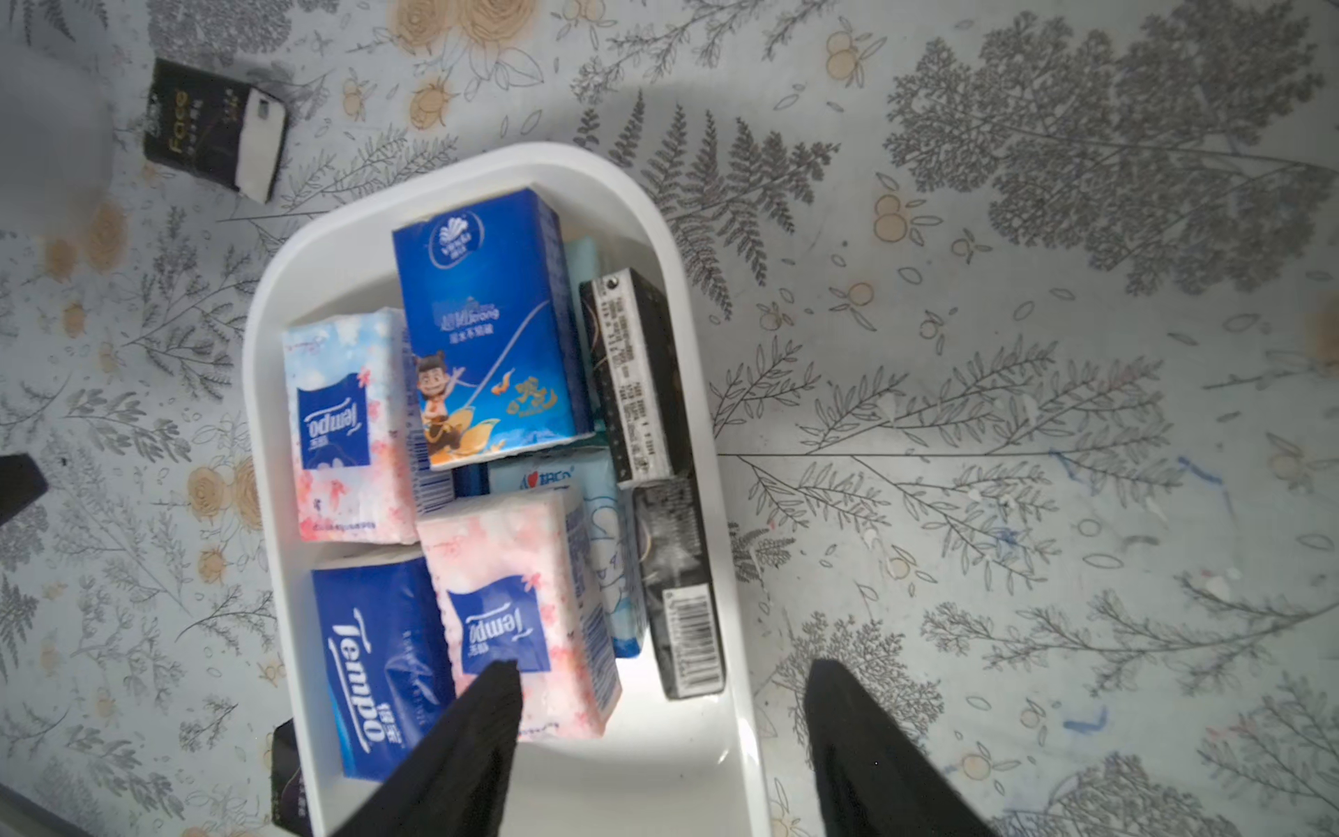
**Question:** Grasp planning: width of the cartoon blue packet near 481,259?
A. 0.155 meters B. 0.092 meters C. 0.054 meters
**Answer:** C

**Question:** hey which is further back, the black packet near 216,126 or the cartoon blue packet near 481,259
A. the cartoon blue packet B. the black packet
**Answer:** B

